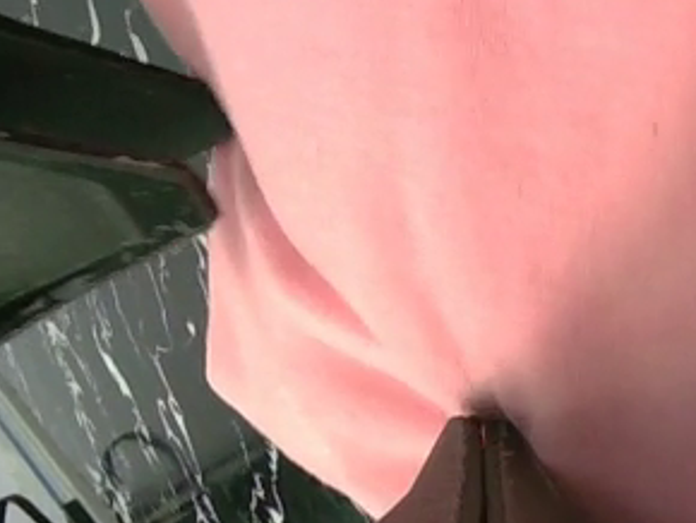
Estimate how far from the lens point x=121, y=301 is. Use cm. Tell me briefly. Estimated at 36.0 cm.
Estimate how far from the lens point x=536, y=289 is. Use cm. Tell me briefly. Estimated at 12.0 cm.
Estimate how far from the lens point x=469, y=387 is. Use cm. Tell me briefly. Estimated at 14.0 cm.
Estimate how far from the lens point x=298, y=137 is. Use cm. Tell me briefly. Estimated at 14.8 cm.
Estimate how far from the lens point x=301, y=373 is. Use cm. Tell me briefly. Estimated at 18.2 cm.
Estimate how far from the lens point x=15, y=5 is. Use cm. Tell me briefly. Estimated at 31.5 cm.
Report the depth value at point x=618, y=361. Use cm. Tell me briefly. Depth: 11.5 cm.
